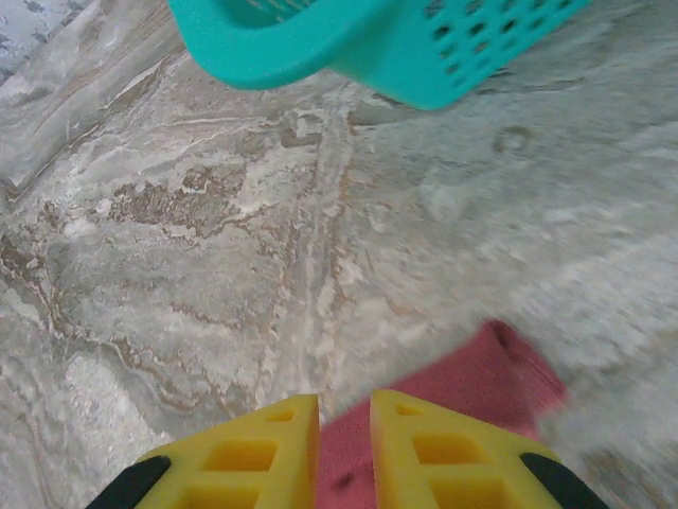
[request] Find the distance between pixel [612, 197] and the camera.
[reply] About 144 mm.
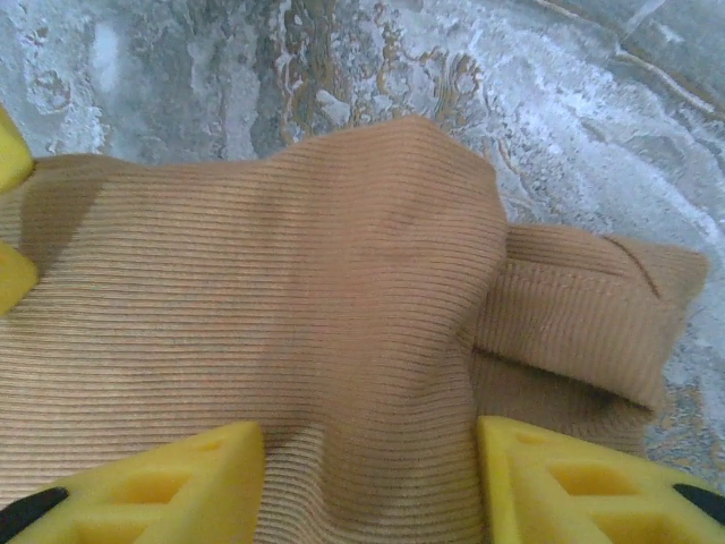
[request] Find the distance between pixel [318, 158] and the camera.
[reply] About 98 mm.
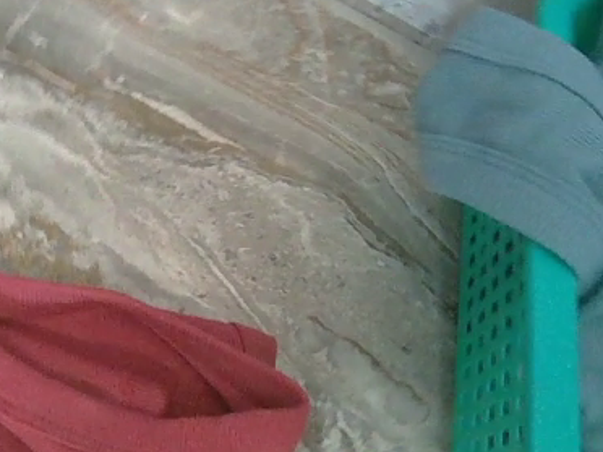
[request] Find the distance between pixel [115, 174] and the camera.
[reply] About 272 mm.
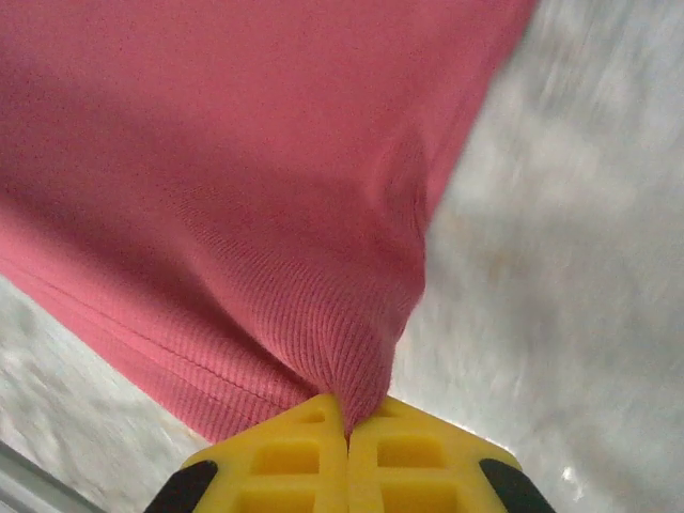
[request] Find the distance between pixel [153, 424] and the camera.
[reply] About 209 mm.
